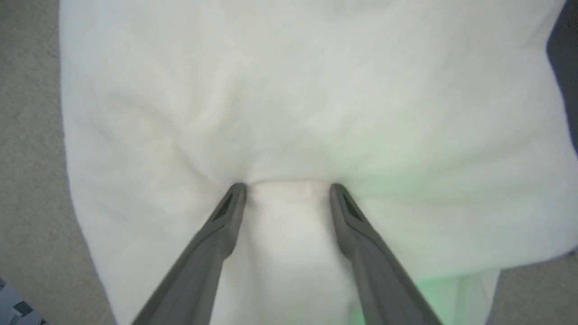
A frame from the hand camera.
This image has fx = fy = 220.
Give the depth of the surface at (68, 262) relative to the camera. 112 mm.
Report the depth value at the garment @ (297, 104). 97 mm from the camera.
camera to the surface at (254, 70) distance pls Roughly 98 mm from the viewpoint.
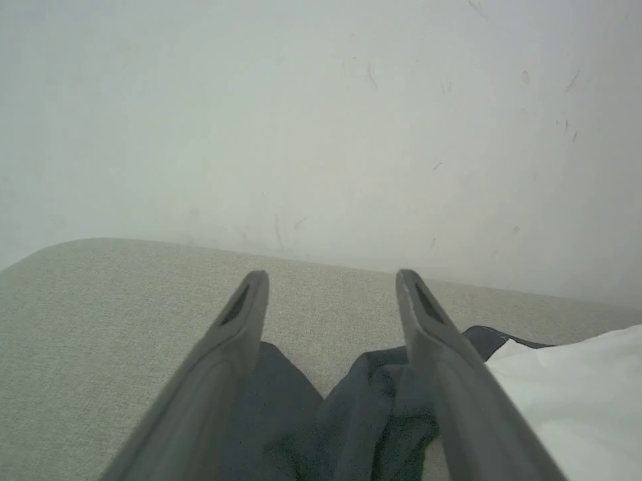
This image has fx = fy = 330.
Give the depth of the wall @ (346, 120) relative to the camera. 467 mm.
Report the depth value at the surface at (123, 247). 436 mm from the camera.
camera to the surface at (206, 61) distance pls Roughly 451 mm from the viewpoint.
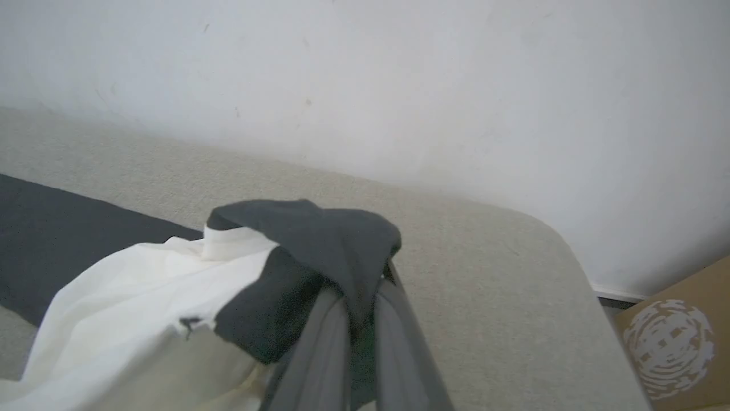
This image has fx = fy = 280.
Give the depth of the surface at (570, 51) relative to the camera. 356 mm.
Report the depth value at the cardboard box @ (673, 343). 564 mm from the camera.
camera to the surface at (617, 134) distance pls Roughly 422 mm from the viewpoint.
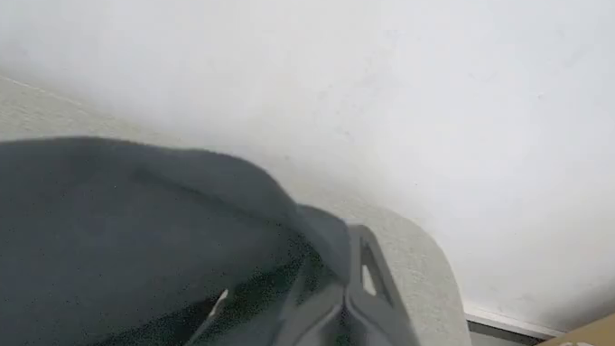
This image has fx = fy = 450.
Give the depth of the surface at (362, 153) relative to the camera. 514 mm.
Report the depth value at the surface at (41, 5). 410 mm from the camera.
camera to the surface at (453, 33) distance pls Roughly 391 mm from the viewpoint.
